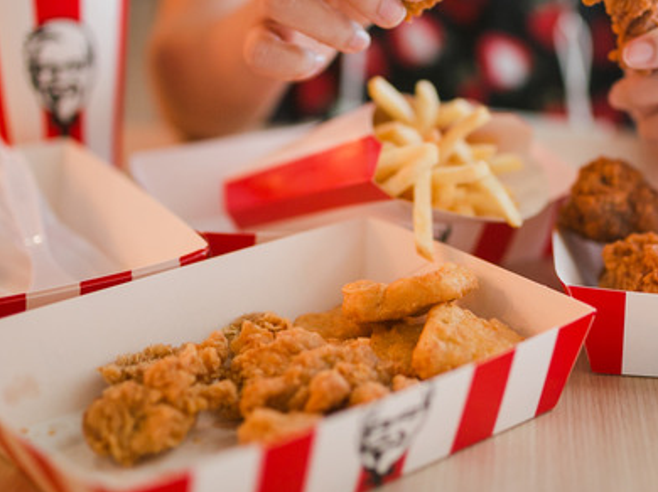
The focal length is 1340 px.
Prompt: Out of point (456, 388) and the french fries at (439, 159), which one is the farther away?
Response: french fries at (439, 159)

Prompt: Out of the drink cup at (53, 46) and point (630, 204), which one is the farther away?
Response: drink cup at (53, 46)

Prompt: Out of point (34, 98) and point (358, 253), which one is the farther away?
Response: point (34, 98)

Prompt: Next, the distance between the french fries at (439, 159) and the drink cup at (53, 46). Use m. Number only.
Response: 0.229

